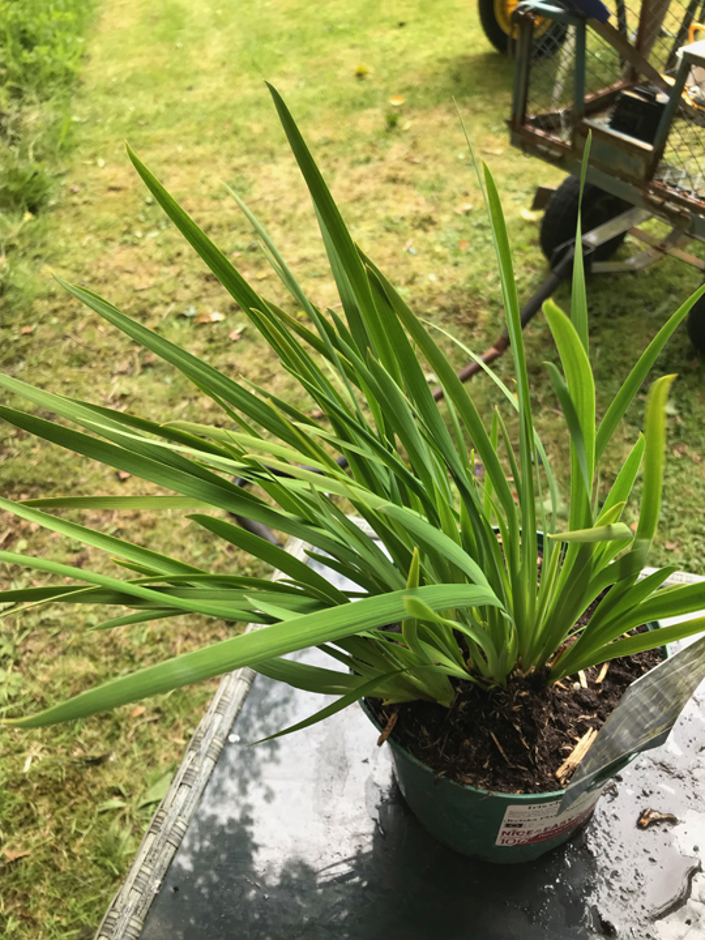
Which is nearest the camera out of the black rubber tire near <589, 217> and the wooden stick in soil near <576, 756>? wooden stick in soil
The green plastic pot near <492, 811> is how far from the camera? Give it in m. 0.73
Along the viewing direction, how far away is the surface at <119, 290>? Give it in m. 2.32
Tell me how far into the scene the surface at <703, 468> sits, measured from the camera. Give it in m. 1.65
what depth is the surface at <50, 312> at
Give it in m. 2.31
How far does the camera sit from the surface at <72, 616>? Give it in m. 1.64
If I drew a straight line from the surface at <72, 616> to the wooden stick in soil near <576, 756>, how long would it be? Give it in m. 1.12
